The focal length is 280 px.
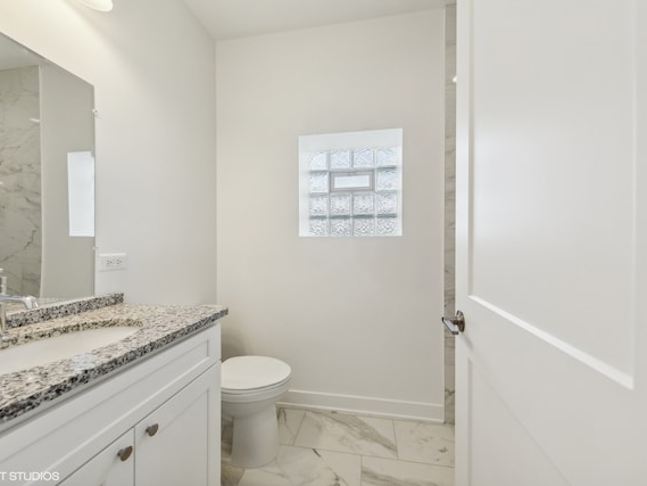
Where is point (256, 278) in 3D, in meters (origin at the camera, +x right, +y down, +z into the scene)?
(-0.47, 0.25, 2.00)

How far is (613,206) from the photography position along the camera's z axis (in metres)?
0.33

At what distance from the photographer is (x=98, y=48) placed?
1224 mm

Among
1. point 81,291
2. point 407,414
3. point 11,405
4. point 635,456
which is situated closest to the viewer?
point 635,456

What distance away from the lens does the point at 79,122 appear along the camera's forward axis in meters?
1.16

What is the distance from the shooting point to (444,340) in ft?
5.67

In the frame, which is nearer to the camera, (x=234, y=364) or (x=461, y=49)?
(x=461, y=49)

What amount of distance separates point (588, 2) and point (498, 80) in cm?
24

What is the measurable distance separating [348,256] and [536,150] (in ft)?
4.71

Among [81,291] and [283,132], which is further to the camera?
[283,132]

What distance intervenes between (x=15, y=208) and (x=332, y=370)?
1.74 metres

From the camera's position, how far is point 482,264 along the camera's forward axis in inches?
27.7

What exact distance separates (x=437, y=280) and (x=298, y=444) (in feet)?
4.08

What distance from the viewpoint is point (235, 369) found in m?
1.57

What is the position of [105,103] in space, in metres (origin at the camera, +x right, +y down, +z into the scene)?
(-0.96, -0.61, 1.26)

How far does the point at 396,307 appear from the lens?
1.82 meters

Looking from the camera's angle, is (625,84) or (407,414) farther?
(407,414)

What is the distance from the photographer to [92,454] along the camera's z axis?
0.63 m

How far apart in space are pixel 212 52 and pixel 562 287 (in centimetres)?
239

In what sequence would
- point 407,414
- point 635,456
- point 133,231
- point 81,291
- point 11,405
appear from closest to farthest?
1. point 635,456
2. point 11,405
3. point 81,291
4. point 133,231
5. point 407,414

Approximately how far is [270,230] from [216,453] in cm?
126

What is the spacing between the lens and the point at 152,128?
4.91 feet

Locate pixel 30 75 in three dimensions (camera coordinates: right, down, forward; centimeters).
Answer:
(-101, -58, 100)
